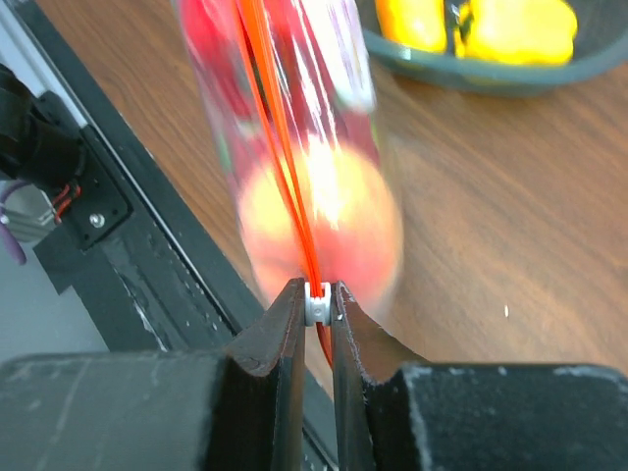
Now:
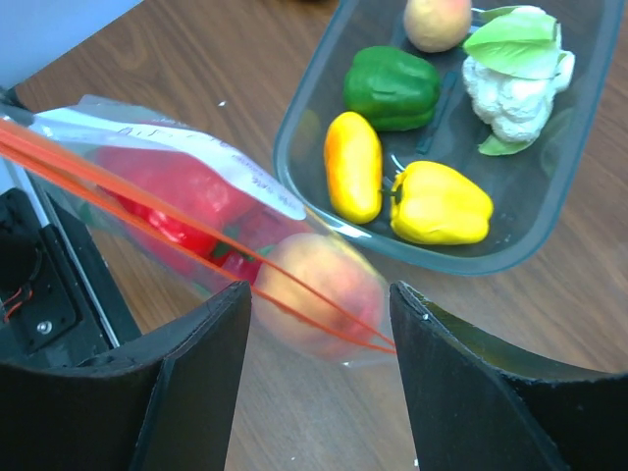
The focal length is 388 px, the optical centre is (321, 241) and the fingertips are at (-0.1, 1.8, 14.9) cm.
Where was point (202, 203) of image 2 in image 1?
out of view
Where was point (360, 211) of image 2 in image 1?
[425, 45]
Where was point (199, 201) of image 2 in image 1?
out of view
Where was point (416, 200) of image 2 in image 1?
[492, 18]
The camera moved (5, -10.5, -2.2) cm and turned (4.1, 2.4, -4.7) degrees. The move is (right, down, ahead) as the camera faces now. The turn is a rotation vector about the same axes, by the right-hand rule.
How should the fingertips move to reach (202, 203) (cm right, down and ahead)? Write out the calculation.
Match in image 1: out of view, so can't triangulate
Depth: about 16.8 cm
Right of the camera = (x - centre x) * depth / focal length = (202 - 321) * 16.8 / 388 = -5.2 cm
Down from the camera = (y - centre y) * depth / focal length = (203 - 241) * 16.8 / 388 = -1.6 cm
Offset = (right, down, depth) - fingertips = (-5.2, -1.6, 16.8) - (-0.1, 1.8, 14.9) = (-5.1, -3.4, 1.9) cm
If I closed now, would that point be between the fingertips? no
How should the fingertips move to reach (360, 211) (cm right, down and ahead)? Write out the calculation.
Match in image 1: (425, 45)
Lens distortion: small
Without the rotation = (425, 45) rotated by (-4.1, -2.4, 4.7) degrees = (419, 89)
Shift in y = 89 - 211 = -122 px
Pixels from centre = 89 - 241 = -152 px
Depth = (focal length * move down - pixels from centre * move ahead) / shift = (388 * (-10.5) - (-152) * (-2.2)) / (-122) = (-4074 - 334.4) / (-122) = -4408.4 / (-122) = 36.1 cm
Right of the camera = (x - centre x) * depth / focal length = (360 - 321) * 36.1 / 388 = 3.6 cm
Down from the camera = (y - centre y) * depth / focal length = (211 - 241) * 36.1 / 388 = -2.8 cm
Offset = (right, down, depth) - fingertips = (3.6, -2.8, 36.1) - (-0.1, 1.8, 14.9) = (3.7, -4.6, 21.2) cm
If I closed now, would that point be between the fingertips? no
